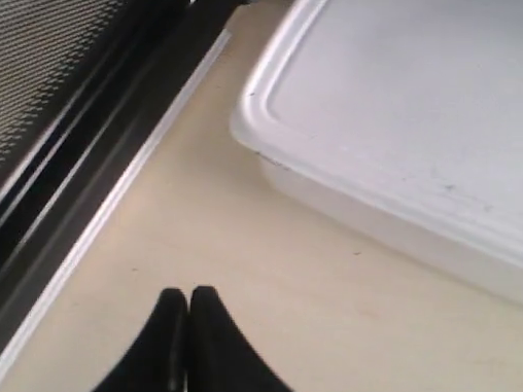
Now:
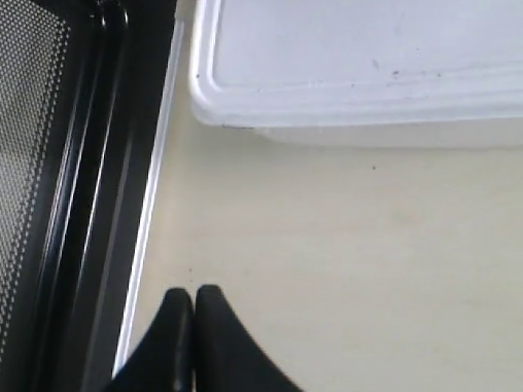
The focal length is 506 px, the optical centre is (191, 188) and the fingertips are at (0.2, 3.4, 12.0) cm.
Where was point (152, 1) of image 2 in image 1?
out of view
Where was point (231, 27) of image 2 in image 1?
[302, 66]
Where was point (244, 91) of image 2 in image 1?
[295, 131]
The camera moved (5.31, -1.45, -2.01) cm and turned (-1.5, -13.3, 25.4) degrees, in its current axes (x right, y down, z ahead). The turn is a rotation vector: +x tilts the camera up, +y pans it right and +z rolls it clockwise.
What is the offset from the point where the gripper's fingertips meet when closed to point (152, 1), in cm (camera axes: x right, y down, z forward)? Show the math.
Match in image 1: out of view, so can't triangulate
Depth: about 30.1 cm
Right of the camera = (x - centre x) * depth / focal length = (152 - 191) * 30.1 / 506 = -2.3 cm
Down from the camera = (y - centre y) * depth / focal length = (1 - 188) * 30.1 / 506 = -11.1 cm
Offset = (right, down, depth) - fingertips = (-2.3, -11.1, 30.1) - (0.2, 3.4, 12.0) = (-2.5, -14.5, 18.1) cm
If I closed now, would that point be between the fingertips? no
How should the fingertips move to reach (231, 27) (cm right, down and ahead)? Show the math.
Match in image 1: (302, 66)
Lens distortion: small
Without the rotation = (302, 66) rotated by (1.5, 13.3, -25.4) degrees = (358, -22)
Parallax in x = 358 - 231 = 127 px
Pixels from centre = 358 - 191 = 167 px
Depth = (focal length * move right - pixels from centre * move ahead) / parallax = (506 * 5.31 - 167 * (-2.01)) / 127 = (2686.86 - (-335.67)) / 127 = 3022.53 / 127 = 23.8 cm
Right of the camera = (x - centre x) * depth / focal length = (231 - 191) * 23.8 / 506 = 1.9 cm
Down from the camera = (y - centre y) * depth / focal length = (27 - 188) * 23.8 / 506 = -7.6 cm
Offset = (right, down, depth) - fingertips = (1.9, -7.6, 23.8) - (0.2, 3.4, 12.0) = (1.7, -11.0, 11.8) cm
If I closed now, would that point be between the fingertips? no
